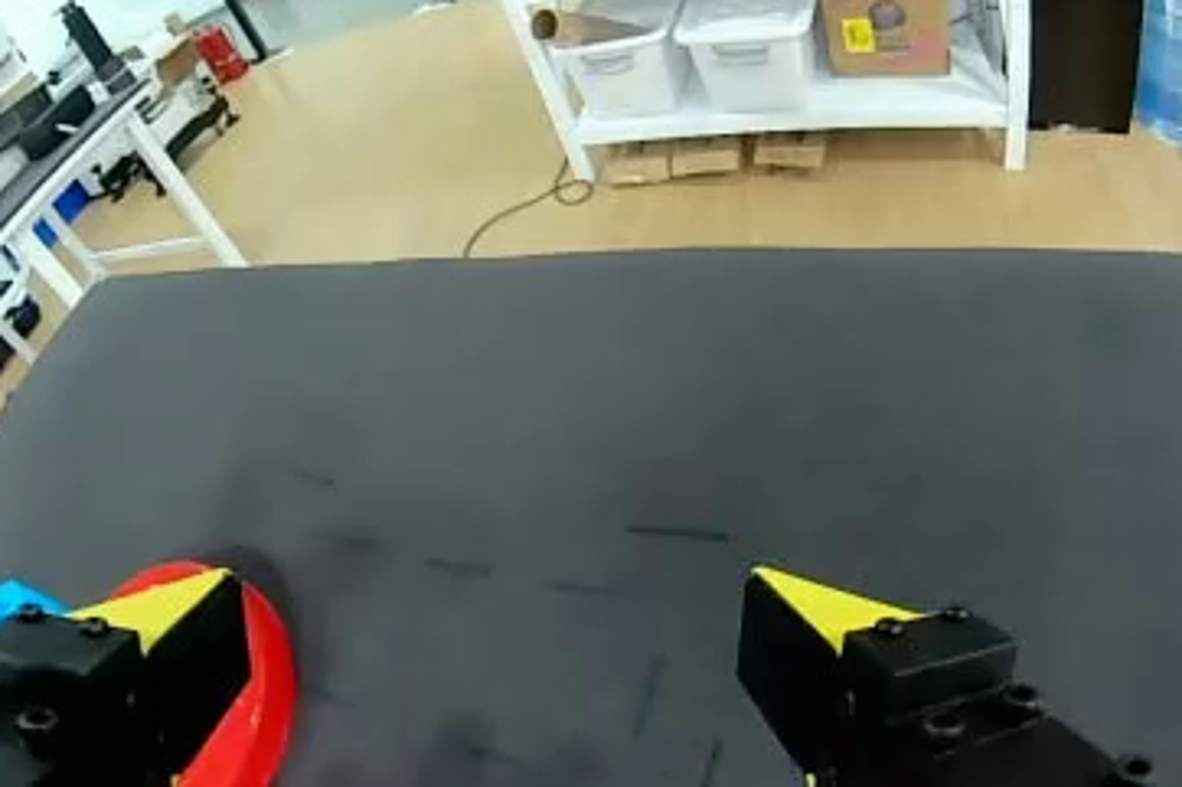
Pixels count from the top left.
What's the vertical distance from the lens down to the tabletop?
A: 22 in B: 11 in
B

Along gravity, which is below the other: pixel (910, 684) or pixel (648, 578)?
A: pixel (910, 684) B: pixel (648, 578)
B

